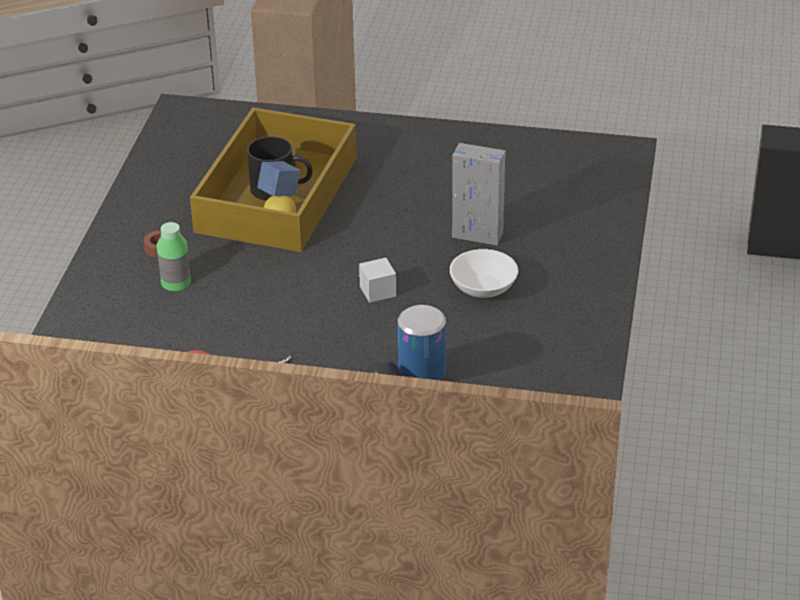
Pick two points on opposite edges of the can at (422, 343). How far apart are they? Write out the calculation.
True size ≈ 7.3 cm
Edge pixels: (398, 343), (445, 343)
Apparent size = 445 − 398 = 47 px
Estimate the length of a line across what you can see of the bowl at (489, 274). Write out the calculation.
True size ≈ 10.9 cm
Edge pixels: (451, 274), (516, 274)
Apparent size = 516 − 451 = 65 px
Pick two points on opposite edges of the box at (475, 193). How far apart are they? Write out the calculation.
True size ≈ 8.9 cm
Edge pixels: (452, 193), (503, 194)
Apparent size = √((503 − 452)² + (194 − 193)²) = 51 px
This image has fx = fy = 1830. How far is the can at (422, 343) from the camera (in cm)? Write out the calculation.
Distance = focal length × true size ÷ apparent size = 1830 × 7.3 ÷ 47 = 284.2 cm
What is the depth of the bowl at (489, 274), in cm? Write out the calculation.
Distance = focal length × true size ÷ apparent size = 1830 × 10.9 ÷ 65 = 306.9 cm
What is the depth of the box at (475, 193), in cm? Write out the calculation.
Distance = focal length × true size ÷ apparent size = 1830 × 8.9 ÷ 51 = 319.4 cm
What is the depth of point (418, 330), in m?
2.812
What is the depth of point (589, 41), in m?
5.397
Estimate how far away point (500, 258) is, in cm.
308.8
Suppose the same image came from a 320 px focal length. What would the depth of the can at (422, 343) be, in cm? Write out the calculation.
Distance = focal length × true size ÷ apparent size = 320 × 7.3 ÷ 47 = 49.7 cm
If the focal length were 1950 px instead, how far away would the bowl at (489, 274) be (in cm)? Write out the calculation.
Distance = focal length × true size ÷ apparent size = 1950 × 10.9 ÷ 65 = 327.0 cm
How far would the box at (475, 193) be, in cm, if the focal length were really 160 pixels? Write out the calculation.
Distance = focal length × true size ÷ apparent size = 160 × 8.9 ÷ 51 = 27.9 cm
